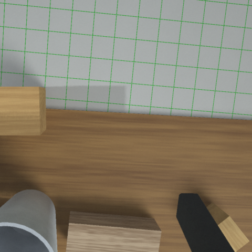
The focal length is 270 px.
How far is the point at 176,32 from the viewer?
1.027 feet

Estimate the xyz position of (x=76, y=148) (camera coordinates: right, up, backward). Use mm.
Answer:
(-57, -26, -307)

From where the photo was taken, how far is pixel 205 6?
1.033 feet

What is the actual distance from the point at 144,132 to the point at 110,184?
73 mm

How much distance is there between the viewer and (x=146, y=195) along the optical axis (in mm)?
327

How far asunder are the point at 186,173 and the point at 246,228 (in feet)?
0.34

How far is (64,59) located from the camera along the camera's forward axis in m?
0.30

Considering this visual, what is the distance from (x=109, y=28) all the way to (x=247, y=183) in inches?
9.66

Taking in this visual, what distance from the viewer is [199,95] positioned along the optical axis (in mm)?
326

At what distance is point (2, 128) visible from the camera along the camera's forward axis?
0.807 ft

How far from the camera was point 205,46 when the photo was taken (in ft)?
1.05

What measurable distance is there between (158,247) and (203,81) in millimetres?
193

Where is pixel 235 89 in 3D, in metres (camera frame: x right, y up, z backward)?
(0.125, 0.043, -0.332)

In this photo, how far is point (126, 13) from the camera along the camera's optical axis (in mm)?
301
